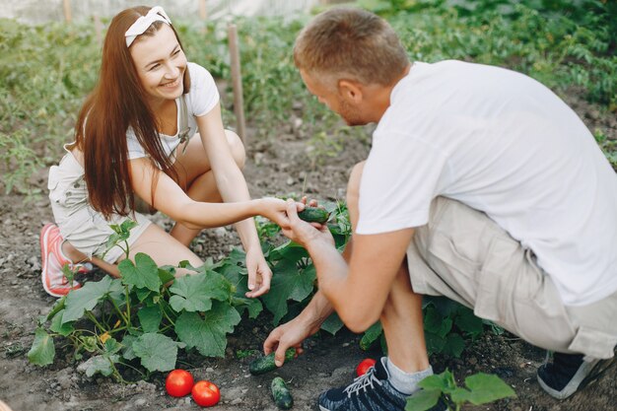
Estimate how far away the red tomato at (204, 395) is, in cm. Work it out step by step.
Edges: (191, 393), (220, 393)
Actual span ≈ 11.2 cm
Span in pixels = 220 - 191 = 29 px
Focal length ≈ 700 px
Depth = focal length · actual span / span in pixels = 700 · 11.2 / 29 = 270.3 cm
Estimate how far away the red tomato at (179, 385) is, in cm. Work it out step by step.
Edges: (164, 383), (194, 383)
Actual span ≈ 11.5 cm
Span in pixels = 194 - 164 = 30 px
Depth = focal length · actual span / span in pixels = 700 · 11.5 / 30 = 268.3 cm
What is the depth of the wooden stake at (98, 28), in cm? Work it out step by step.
Edges: (96, 14), (100, 45)
Actual span ≈ 28.6 cm
Span in pixels = √((100 - 96)² + (45 - 14)²) = 31 px
Depth = focal length · actual span / span in pixels = 700 · 28.6 / 31 = 645.8 cm
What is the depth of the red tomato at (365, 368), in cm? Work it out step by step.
Edges: (356, 376), (375, 359)
Actual span ≈ 9.9 cm
Span in pixels = √((375 - 356)² + (376 - 359)²) = 25 px
Depth = focal length · actual span / span in pixels = 700 · 9.9 / 25 = 277.2 cm
